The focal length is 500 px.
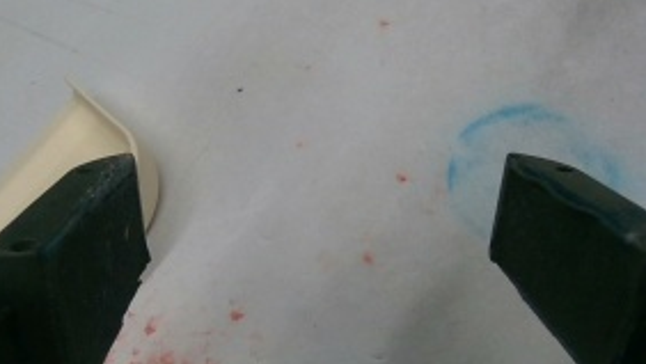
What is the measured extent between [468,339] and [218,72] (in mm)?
152

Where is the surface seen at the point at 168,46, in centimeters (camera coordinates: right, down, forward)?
(-7.6, -6.5, 24.3)

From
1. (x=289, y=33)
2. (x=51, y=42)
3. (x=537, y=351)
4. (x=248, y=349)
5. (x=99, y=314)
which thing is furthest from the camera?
(x=51, y=42)

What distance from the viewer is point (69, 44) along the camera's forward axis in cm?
27.5

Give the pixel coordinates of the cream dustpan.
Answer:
(3, 211)

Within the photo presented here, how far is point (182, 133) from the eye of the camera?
208 millimetres

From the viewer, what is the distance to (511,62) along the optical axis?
0.17 metres

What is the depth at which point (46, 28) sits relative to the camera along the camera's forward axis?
0.963ft

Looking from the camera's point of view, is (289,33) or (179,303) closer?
(179,303)

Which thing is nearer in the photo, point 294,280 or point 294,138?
point 294,280

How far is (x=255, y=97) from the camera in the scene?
20.5 centimetres

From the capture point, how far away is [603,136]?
150 millimetres

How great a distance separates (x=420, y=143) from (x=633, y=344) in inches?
4.03

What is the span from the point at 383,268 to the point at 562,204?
0.07 meters

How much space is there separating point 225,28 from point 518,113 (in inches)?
5.46

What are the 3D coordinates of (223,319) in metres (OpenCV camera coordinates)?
(-0.033, 0.045, 0.157)

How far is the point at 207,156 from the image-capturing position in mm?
197

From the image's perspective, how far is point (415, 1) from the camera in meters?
0.20
